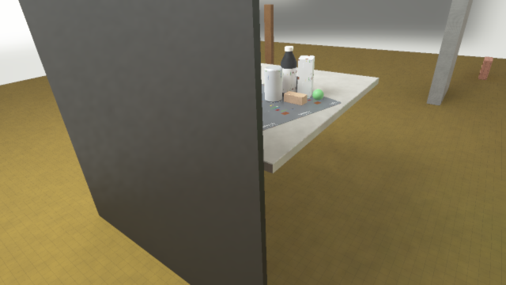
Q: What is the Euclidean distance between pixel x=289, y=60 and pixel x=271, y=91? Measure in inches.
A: 5 inches
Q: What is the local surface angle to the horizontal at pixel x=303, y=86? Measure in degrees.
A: 90°
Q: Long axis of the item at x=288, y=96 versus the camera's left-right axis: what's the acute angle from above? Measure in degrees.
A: 39°
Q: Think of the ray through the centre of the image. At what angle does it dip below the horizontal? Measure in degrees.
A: 28°
